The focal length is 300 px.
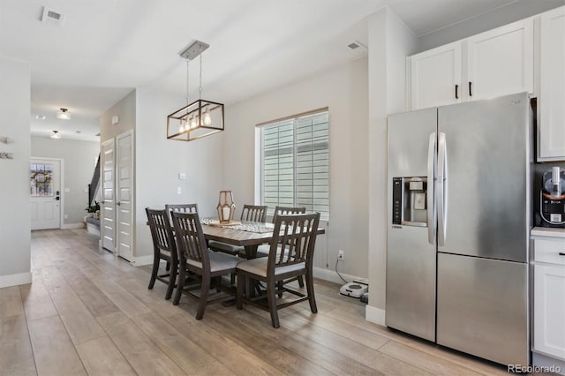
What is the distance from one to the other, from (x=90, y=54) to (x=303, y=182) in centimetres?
299

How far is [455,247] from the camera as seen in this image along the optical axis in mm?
2143

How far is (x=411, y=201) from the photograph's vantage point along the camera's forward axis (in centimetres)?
240

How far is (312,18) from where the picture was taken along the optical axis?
2.78 metres

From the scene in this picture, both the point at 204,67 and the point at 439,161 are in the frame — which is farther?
the point at 204,67

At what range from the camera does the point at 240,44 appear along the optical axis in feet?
10.7

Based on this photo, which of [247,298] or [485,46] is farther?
[247,298]

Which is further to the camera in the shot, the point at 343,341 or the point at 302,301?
the point at 302,301

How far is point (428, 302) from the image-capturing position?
224cm

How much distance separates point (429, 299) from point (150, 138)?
440 centimetres

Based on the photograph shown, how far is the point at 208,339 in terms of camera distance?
2330 millimetres

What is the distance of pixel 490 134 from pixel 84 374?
3.02 meters

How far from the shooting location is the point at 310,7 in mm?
2607

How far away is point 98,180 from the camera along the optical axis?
880 cm

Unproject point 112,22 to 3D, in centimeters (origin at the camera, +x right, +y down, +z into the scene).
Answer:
(-157, -153, 280)

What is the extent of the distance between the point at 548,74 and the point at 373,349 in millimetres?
2263

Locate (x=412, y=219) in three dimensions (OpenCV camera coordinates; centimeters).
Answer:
(102, 25, 239)

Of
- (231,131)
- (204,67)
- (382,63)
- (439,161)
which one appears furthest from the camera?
(231,131)

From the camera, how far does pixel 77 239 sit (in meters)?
6.91

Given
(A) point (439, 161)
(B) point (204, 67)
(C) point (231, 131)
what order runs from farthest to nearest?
(C) point (231, 131) → (B) point (204, 67) → (A) point (439, 161)

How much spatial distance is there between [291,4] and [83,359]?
3.09 meters

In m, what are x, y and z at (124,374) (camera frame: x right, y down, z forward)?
(-0.98, 1.16, 1.88)

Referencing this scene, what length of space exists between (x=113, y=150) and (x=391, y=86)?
4813 millimetres
